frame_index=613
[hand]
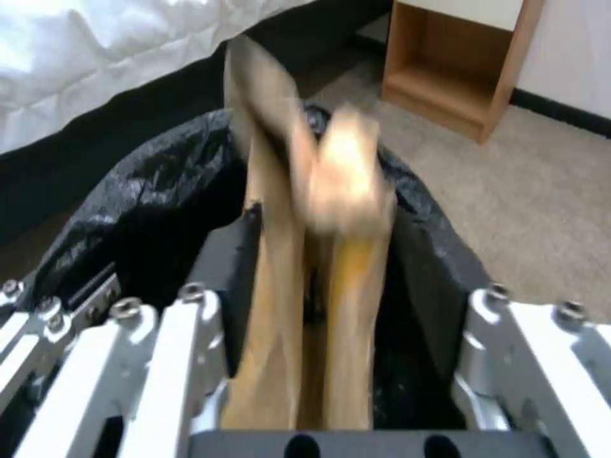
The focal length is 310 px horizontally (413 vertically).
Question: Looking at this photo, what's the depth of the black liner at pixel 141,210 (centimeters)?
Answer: 16.7

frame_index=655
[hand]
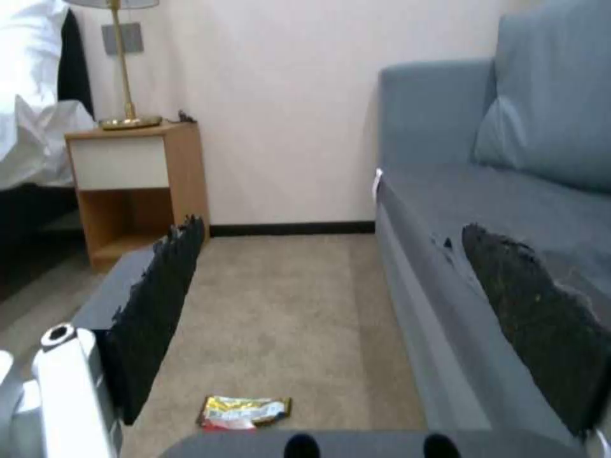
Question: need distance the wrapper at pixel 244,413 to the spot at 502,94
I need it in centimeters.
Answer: 115.4

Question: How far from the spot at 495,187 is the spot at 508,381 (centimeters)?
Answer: 63.1

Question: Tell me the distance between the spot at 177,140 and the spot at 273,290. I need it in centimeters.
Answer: 60.0

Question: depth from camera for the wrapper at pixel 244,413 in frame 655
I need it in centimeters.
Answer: 70.8

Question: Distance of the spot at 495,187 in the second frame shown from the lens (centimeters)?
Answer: 84.3

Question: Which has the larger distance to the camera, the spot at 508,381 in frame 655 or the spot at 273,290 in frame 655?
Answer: spot at 273,290 in frame 655

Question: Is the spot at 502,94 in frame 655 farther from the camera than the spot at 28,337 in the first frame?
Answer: yes

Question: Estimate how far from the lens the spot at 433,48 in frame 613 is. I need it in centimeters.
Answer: 131.0

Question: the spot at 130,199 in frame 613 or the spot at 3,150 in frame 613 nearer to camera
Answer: spot at 130,199 in frame 613

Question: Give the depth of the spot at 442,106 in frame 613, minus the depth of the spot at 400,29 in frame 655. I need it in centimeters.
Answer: -22.5

